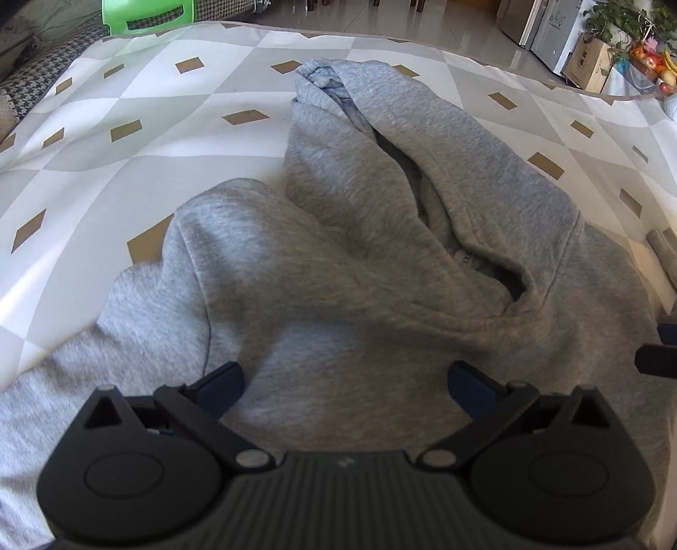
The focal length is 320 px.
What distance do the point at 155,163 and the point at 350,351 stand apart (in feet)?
0.77

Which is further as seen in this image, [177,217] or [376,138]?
[376,138]

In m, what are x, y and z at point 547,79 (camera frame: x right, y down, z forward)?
(1.266, -1.322, 1.320)

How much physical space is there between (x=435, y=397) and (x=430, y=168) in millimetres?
146

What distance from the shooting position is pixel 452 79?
39.8 centimetres

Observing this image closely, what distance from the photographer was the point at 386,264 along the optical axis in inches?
6.12

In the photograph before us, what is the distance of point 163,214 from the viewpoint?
0.20 metres

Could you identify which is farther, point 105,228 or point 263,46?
point 263,46

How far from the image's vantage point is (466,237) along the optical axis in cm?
18.3

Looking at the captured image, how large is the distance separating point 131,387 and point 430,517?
15.7 cm

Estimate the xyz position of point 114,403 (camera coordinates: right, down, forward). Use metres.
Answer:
(-0.068, 0.033, 0.070)

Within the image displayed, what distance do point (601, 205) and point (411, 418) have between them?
0.34 meters

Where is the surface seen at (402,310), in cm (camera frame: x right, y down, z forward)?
(2.5, 0.8, 13.6)

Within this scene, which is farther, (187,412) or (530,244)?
(530,244)

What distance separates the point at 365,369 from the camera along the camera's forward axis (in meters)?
0.14

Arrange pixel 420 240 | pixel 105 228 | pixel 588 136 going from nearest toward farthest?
pixel 420 240
pixel 105 228
pixel 588 136

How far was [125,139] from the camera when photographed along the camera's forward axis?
11.00 inches

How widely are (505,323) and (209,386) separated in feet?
0.45

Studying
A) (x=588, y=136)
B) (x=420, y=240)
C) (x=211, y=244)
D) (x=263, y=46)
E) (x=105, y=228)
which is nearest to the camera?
(x=211, y=244)

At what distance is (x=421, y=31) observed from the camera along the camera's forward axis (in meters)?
1.39

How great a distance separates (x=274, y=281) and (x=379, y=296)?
0.150ft

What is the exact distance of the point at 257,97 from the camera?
1.111ft

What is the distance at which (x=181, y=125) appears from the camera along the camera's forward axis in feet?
0.94
